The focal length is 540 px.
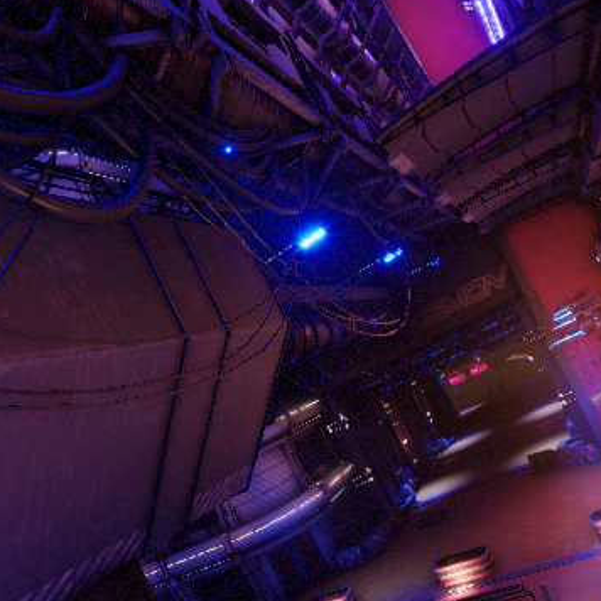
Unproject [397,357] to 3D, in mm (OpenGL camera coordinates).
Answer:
(6342, -3880, -34754)

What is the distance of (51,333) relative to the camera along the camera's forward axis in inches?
305

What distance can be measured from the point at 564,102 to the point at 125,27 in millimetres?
10563

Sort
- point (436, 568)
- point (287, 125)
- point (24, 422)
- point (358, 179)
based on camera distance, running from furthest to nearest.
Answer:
point (436, 568)
point (358, 179)
point (287, 125)
point (24, 422)

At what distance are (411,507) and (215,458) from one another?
78.8ft

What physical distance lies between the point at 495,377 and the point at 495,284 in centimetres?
5284

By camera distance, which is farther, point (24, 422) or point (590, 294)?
point (590, 294)

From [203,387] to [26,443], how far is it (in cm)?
418

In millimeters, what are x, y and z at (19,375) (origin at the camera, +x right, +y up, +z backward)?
(-3672, -1036, -7134)

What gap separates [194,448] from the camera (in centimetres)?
1160

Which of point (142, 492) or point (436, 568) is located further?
point (436, 568)

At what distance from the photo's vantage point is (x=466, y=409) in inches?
2609

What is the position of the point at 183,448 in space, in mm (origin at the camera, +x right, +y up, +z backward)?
(-2478, -3183, -11172)

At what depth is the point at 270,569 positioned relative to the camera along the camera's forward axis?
89.1ft

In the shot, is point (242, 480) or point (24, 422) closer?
point (24, 422)

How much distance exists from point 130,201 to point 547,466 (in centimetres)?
2868

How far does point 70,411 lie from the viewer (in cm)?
807

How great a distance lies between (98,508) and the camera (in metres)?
9.23

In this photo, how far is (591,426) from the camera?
25604 millimetres

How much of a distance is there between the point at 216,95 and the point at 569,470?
2557 centimetres

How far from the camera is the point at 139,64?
8442 mm

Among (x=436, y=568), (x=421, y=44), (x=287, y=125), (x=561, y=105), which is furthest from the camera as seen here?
(x=421, y=44)

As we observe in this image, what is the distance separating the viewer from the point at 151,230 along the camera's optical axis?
11151 millimetres
